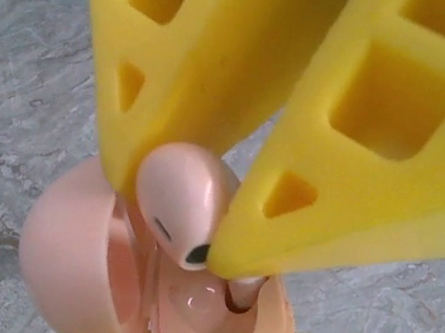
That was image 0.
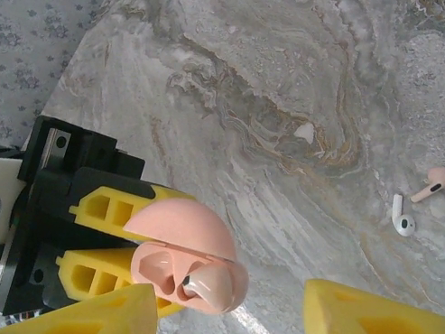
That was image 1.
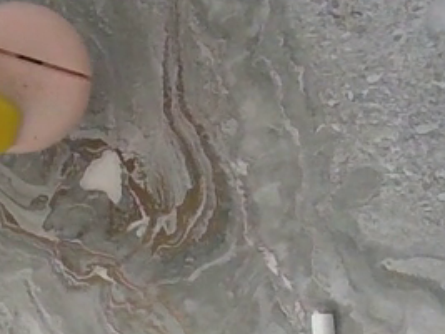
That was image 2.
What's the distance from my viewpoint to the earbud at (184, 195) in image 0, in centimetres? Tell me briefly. 6.0 cm from the camera.
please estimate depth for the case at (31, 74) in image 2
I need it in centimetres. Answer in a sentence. It's about 21.0 cm away.
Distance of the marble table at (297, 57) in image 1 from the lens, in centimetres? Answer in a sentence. I'd estimate 35.9 cm.
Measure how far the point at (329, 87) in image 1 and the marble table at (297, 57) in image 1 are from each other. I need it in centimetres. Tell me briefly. 5.4 cm or so.
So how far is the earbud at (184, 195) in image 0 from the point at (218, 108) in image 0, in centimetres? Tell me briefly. Best guess: 2.0 cm.
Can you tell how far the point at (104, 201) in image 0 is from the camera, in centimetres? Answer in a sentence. The camera is 6.5 cm from the point at (104, 201) in image 0.
